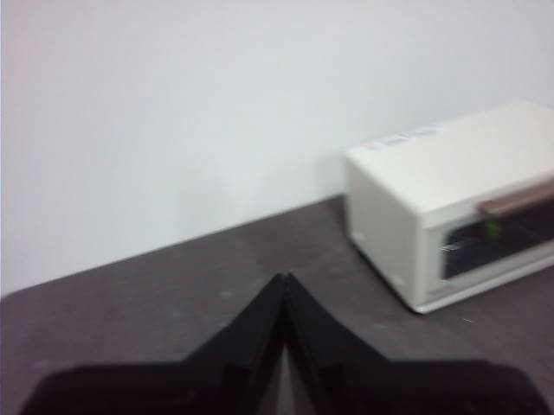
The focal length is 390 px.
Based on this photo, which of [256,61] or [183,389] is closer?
[183,389]

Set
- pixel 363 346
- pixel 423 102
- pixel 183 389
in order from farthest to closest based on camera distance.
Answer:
pixel 423 102, pixel 363 346, pixel 183 389

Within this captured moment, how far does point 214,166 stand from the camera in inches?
30.67

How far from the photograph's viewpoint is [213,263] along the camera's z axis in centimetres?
76.1

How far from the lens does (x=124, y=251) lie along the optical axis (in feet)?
2.641

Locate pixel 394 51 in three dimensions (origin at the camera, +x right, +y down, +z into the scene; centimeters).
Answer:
(21.8, -31.0, 78.0)

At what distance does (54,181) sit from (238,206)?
0.342m

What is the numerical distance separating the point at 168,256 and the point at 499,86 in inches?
32.68

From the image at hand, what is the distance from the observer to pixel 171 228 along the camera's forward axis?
817 mm

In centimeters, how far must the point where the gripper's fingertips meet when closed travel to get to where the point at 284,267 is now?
60.6

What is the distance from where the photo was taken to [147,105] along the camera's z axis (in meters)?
0.685

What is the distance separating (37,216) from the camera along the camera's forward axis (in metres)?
0.717

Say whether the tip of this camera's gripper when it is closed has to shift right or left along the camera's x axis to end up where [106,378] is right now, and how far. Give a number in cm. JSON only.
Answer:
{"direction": "left", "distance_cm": 2.6}

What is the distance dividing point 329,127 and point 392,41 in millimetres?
202

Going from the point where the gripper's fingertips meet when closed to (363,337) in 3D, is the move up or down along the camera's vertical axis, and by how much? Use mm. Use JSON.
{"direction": "down", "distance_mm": 159}

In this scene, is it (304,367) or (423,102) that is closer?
(304,367)

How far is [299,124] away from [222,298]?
372 mm

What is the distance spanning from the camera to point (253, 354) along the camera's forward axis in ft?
0.267

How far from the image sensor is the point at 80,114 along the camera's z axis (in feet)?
2.163

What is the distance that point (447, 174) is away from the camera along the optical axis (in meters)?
0.529

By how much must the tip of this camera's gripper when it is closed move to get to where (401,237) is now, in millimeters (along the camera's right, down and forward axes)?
(158, 10, 409)

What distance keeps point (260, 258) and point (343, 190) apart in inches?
11.00

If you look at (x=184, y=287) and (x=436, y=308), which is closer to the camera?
(x=436, y=308)

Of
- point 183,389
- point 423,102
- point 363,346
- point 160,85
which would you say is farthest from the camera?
point 423,102

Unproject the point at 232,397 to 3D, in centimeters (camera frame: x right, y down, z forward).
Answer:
(-0.8, 2.9, 6.1)

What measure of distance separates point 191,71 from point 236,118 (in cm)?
11.5

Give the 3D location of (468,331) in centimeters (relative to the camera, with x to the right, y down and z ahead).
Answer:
(26.1, 17.4, 55.7)
